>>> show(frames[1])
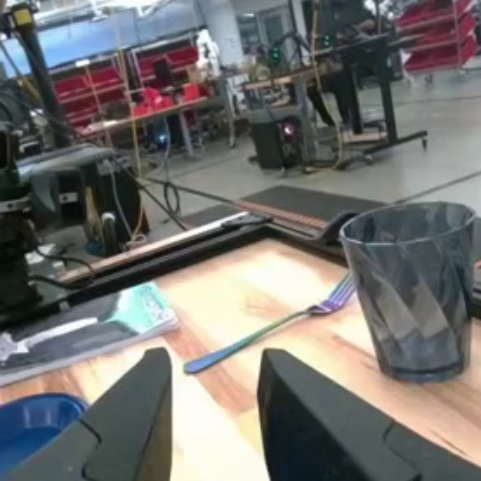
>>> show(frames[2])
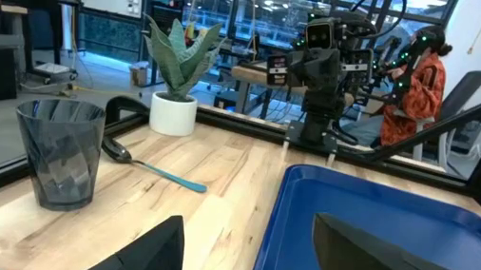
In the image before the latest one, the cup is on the right.
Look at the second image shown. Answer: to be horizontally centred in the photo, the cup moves right.
